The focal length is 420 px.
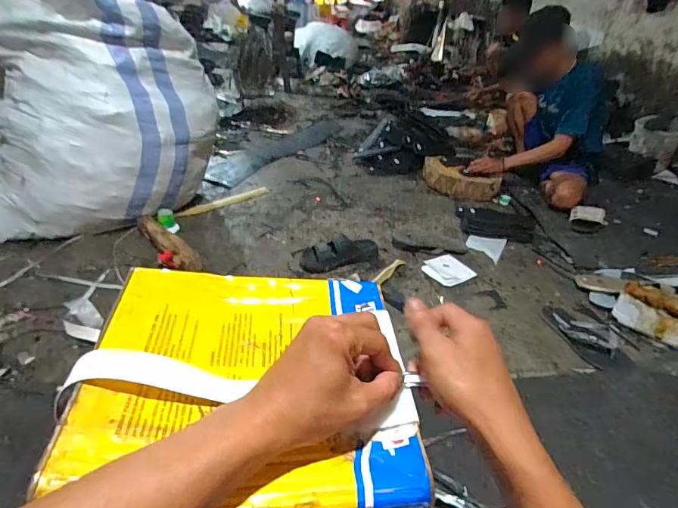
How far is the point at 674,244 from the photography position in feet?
5.047

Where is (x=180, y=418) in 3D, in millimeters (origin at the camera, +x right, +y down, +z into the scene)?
(-119, 124, 316)

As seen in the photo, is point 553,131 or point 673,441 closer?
point 673,441

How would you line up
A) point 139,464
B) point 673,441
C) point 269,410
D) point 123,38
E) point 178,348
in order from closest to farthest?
point 139,464 → point 269,410 → point 178,348 → point 673,441 → point 123,38

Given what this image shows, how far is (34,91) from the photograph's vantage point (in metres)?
1.057

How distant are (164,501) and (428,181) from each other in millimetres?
1731

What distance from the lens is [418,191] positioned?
1794 mm

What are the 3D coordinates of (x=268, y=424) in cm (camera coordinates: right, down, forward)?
(-4.6, 11.2, 27.5)

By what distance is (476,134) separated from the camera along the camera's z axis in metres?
1.837

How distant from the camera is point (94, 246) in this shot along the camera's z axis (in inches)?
47.98

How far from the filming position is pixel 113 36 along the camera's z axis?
104.6cm

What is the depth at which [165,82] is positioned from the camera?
1173mm

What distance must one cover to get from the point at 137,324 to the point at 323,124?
2335mm

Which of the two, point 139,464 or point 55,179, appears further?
point 55,179

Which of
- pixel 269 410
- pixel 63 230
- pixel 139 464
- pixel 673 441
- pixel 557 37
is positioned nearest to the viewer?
pixel 139 464

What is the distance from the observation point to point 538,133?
1.845 meters

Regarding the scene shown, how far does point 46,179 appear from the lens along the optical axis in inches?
44.14

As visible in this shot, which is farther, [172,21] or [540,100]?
[540,100]

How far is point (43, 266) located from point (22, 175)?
246mm

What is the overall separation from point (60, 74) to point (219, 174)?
73.6 cm

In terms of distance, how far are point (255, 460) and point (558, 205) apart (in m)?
1.713

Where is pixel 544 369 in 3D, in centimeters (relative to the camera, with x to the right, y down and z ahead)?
(50.7, 28.5, 103.6)

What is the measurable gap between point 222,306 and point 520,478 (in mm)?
289
